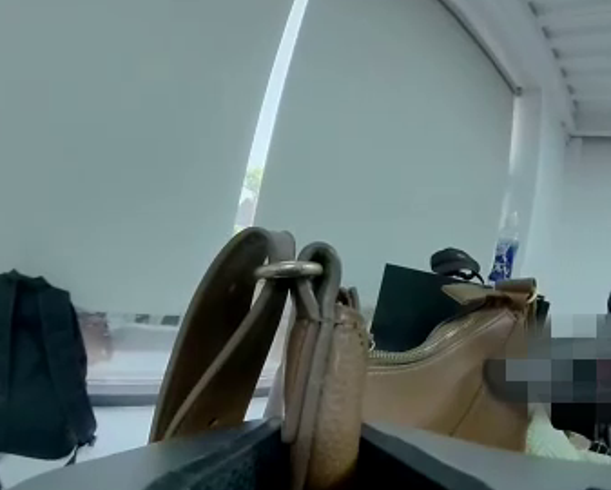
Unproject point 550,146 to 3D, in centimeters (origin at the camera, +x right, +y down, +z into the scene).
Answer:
(200.7, -88.9, 177.5)

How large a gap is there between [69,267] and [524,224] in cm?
253.9

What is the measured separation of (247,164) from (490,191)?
1665mm

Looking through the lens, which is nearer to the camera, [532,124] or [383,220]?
[383,220]

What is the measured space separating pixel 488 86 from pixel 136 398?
8.487ft

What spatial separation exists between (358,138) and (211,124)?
0.545 metres

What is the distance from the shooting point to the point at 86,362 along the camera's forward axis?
60.5cm

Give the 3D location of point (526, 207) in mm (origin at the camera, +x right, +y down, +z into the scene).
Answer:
(1648, -325, 1720)

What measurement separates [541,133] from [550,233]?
0.823 metres

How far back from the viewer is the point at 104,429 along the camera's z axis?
616 mm

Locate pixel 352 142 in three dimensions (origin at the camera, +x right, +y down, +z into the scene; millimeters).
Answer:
(177, -394, 1019)

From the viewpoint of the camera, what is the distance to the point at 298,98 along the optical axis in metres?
0.892

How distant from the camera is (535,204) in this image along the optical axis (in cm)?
170.7

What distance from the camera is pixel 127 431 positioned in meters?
0.645

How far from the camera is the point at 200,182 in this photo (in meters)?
0.792

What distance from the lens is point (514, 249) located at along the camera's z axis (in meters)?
0.711

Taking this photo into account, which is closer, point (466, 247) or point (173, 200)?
point (173, 200)

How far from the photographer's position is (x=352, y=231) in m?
1.063

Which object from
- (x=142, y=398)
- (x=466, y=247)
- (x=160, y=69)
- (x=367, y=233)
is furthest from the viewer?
(x=466, y=247)

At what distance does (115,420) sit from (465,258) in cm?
122.3

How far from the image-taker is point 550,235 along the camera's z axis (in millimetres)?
1846

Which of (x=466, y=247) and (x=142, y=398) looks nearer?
(x=142, y=398)

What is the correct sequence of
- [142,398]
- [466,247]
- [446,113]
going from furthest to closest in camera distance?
[466,247]
[446,113]
[142,398]
